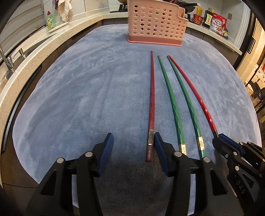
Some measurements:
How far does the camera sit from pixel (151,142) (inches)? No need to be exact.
5 inches, roughly.

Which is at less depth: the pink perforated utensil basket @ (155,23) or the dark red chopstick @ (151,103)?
The dark red chopstick is nearer.

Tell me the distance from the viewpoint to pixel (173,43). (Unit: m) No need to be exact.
Pixel (173,43) sits about 0.27 metres away.

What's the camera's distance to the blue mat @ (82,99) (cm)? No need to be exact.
Around 15 centimetres.

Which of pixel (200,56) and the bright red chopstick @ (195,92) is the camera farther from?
Pixel (200,56), I'd say.

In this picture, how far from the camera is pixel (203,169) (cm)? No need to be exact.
The camera is 5 centimetres from pixel (203,169).

